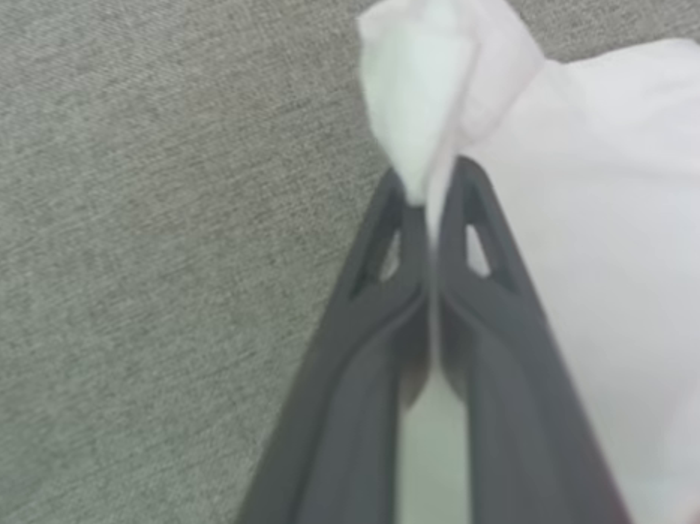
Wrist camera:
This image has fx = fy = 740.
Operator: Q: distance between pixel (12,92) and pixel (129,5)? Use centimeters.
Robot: 3.2 cm
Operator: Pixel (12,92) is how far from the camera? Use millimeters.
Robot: 175 mm
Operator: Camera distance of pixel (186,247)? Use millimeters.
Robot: 170 mm
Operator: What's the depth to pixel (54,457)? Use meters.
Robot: 0.169 m
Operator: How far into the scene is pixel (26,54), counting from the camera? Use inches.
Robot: 6.9 in
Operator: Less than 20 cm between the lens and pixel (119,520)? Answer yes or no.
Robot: yes
